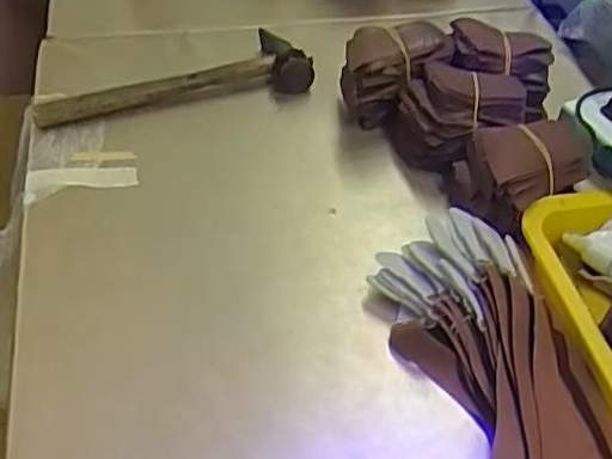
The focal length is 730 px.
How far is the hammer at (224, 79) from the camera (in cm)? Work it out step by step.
Edge pixels: (31, 105), (313, 66)
Physical size across the view: about 26.1 cm
Size in pixels = sqrt((313 - 31)^2 + (105 - 66)^2) = 285 px
Distance from the camera = focal length * physical size / size in pixels = 730 * 26.1 / 285 = 66.9 cm
